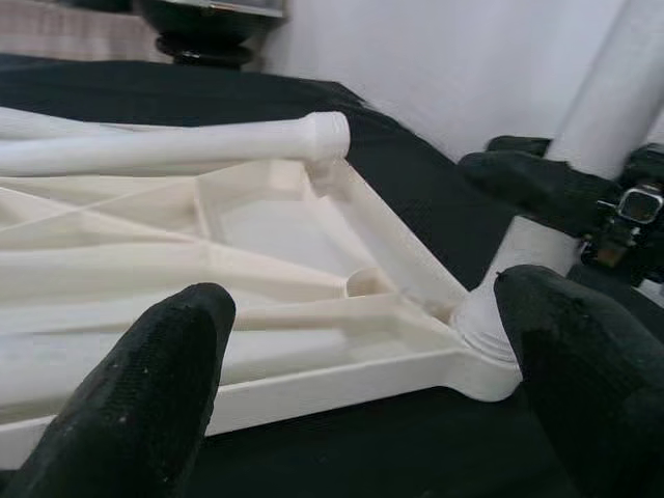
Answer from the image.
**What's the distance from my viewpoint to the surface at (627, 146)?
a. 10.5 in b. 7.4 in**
b. 7.4 in

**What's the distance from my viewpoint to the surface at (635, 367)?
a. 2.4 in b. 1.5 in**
a. 2.4 in

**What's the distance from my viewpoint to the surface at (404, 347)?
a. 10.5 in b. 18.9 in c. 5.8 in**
a. 10.5 in

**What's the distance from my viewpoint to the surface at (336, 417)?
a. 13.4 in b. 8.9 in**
b. 8.9 in

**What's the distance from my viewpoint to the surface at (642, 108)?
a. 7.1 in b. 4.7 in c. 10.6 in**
a. 7.1 in

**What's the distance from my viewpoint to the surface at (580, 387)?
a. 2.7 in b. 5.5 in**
a. 2.7 in

